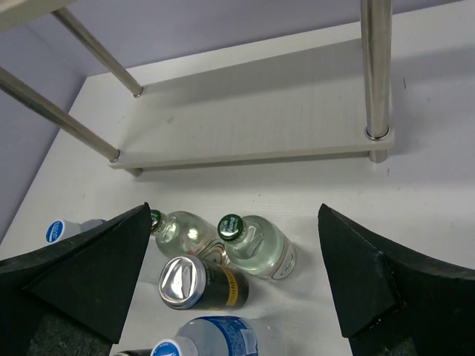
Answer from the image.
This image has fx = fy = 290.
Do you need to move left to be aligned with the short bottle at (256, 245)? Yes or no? No
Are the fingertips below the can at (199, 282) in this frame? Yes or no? No.
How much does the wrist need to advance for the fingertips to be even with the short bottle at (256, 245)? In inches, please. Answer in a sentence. For the fingertips to be even with the short bottle at (256, 245), the arm must advance 2.2 inches.
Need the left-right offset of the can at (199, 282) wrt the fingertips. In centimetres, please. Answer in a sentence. Centering the tool tip on the can at (199, 282) calls for a sideways translation of 4.0 centimetres to the left.
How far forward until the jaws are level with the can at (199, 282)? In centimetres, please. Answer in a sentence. In the pointing direction, the distance still to close between the jaws and the can at (199, 282) is 2.4 centimetres.
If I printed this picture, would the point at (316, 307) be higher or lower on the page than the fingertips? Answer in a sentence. In the picture, the point at (316, 307) appears lower than the fingertips.
